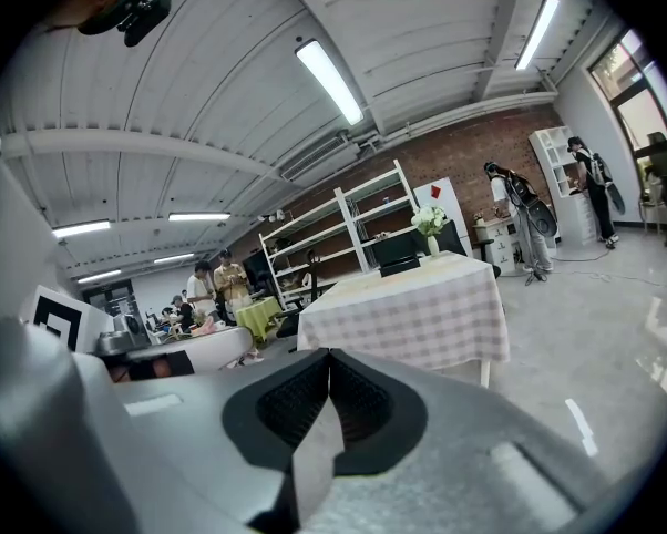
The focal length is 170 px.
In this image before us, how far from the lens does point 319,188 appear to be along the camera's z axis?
3.31m

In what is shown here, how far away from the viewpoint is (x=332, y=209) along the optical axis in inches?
122.14

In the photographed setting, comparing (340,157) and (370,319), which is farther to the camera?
(340,157)

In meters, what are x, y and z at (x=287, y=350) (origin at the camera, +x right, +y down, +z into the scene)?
(-0.610, 1.116, 2.049)

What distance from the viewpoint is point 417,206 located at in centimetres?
216.5

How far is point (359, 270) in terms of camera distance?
3120 mm

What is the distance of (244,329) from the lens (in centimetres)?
13.4

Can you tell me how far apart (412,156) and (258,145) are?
8.279 feet

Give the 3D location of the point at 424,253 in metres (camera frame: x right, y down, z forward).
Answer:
(0.945, -0.143, 1.604)

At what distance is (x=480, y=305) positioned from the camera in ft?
1.55

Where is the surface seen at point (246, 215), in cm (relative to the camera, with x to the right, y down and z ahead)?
(-238.7, -141.9, 418.1)

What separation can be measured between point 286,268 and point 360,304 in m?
3.38

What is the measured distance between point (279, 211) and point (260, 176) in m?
0.75

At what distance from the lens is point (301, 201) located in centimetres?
355.4

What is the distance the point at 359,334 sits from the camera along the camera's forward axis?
2.132 ft

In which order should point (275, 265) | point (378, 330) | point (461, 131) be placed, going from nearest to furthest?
point (378, 330) → point (461, 131) → point (275, 265)

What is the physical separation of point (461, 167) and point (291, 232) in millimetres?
3490

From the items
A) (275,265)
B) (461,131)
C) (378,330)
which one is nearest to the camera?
(378,330)

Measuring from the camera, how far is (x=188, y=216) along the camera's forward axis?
2.21 m

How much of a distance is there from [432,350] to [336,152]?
9.642 feet

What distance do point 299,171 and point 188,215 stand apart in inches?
80.01

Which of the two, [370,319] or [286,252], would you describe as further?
[286,252]

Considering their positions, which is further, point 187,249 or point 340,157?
point 187,249
